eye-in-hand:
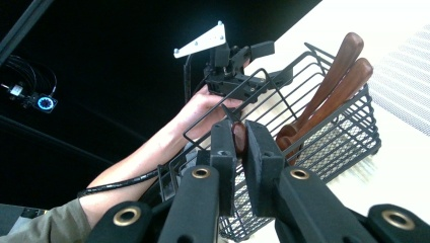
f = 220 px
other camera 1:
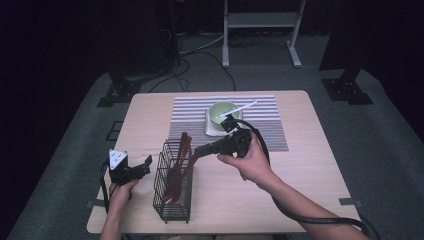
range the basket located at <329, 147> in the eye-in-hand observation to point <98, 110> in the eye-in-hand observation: 119.3 centimetres.
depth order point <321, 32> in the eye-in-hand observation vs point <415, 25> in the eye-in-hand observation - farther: Point <321, 32> in the eye-in-hand observation.
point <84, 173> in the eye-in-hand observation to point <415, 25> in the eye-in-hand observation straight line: 131.7 centimetres.
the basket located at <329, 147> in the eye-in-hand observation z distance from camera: 29.4 centimetres.
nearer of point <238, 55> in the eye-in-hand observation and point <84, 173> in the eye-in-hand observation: Point <238, 55> in the eye-in-hand observation.
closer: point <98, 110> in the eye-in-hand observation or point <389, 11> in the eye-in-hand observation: Point <389, 11> in the eye-in-hand observation.
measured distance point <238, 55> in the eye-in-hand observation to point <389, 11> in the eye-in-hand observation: 24.3 centimetres.
